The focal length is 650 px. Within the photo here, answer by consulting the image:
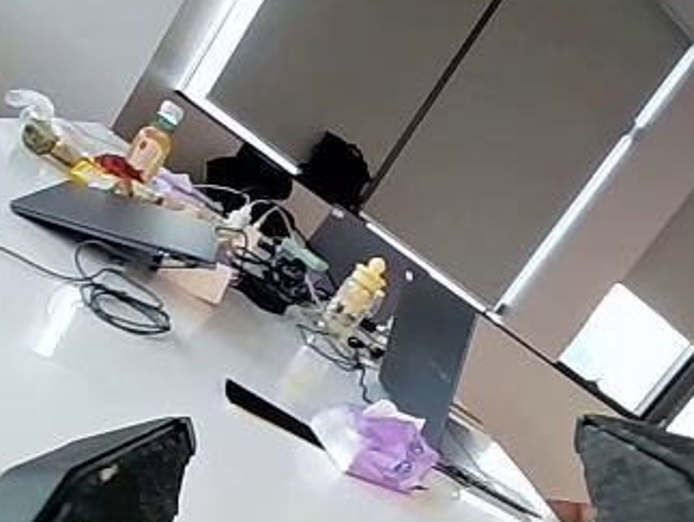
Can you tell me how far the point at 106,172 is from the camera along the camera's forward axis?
116.0cm

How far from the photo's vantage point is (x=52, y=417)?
433mm

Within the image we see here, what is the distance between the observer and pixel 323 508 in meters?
0.558

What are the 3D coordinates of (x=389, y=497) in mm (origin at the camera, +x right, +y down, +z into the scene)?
(48, 262, 689)

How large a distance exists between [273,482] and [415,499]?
26.1cm

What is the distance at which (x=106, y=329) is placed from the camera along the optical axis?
2.105 ft

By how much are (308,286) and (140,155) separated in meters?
0.416

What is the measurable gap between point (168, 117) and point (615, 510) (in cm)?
130.3

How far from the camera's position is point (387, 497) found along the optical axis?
684 millimetres

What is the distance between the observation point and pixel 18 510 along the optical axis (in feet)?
0.207

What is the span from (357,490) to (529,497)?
0.574 m

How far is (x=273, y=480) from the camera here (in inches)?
21.70

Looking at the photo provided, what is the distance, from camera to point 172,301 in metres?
0.865

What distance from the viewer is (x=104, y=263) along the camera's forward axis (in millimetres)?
828

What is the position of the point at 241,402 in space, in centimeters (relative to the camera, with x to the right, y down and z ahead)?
(-11.1, 14.8, 67.0)

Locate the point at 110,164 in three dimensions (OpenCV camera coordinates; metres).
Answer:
(-0.406, -0.159, 1.195)
